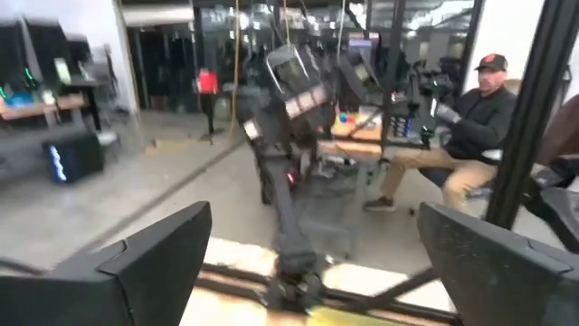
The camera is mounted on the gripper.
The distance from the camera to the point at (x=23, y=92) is 2.7 m.
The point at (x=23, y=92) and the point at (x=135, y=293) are 3.6 m apart.
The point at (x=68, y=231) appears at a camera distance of 2.3 m.
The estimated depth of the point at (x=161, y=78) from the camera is 4.9 m.
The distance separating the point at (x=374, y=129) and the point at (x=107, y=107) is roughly 3.7 m.
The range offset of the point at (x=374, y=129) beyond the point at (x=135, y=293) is 2.0 m.
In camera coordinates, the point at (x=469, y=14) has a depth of 3.7 m.
